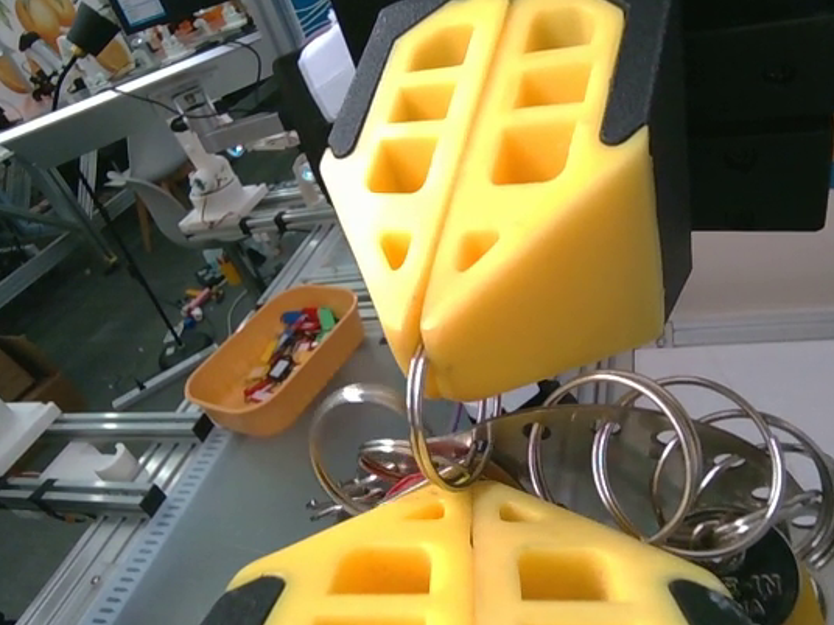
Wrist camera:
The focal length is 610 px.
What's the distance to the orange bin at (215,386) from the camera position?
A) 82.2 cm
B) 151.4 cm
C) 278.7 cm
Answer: A
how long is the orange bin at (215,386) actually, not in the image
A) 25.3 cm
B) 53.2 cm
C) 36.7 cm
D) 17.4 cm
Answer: A
